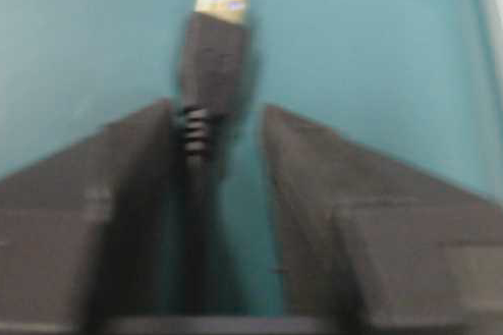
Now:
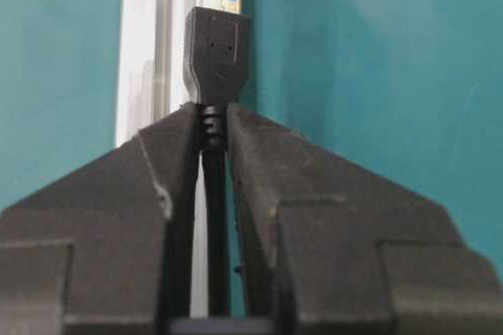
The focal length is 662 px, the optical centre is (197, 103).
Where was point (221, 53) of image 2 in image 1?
moved
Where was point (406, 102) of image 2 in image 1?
out of view
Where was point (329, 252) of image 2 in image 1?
on the gripper
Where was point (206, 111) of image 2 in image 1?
moved
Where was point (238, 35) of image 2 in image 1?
moved
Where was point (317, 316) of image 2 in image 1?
on the gripper
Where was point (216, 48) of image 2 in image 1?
moved
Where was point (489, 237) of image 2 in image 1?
out of view
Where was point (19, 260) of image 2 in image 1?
on the gripper
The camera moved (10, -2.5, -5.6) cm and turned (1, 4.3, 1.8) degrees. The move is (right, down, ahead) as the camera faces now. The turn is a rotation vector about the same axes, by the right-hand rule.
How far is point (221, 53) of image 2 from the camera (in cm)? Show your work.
Same point in image 1: it moved, so can't triangulate
Estimated depth ≈ 16.6 cm
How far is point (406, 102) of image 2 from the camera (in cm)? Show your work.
Same point in image 1: out of view, so can't triangulate
Estimated depth ≈ 24.1 cm
